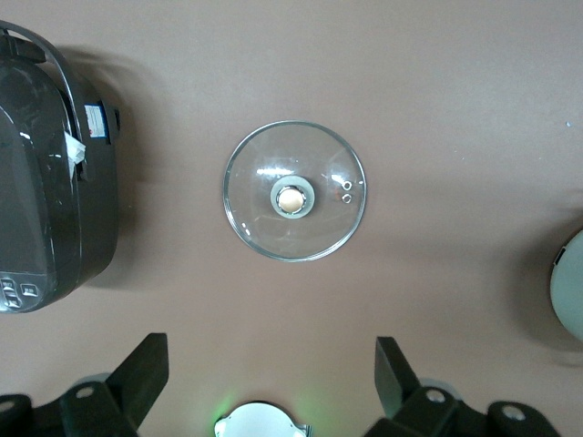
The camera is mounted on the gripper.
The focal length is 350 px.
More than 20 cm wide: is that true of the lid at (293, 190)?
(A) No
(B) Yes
(B) Yes
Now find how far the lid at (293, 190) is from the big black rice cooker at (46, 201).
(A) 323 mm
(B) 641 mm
(A) 323 mm
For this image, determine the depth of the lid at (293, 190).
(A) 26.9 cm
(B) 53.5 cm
(B) 53.5 cm
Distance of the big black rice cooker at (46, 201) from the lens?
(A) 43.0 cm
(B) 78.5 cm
(A) 43.0 cm
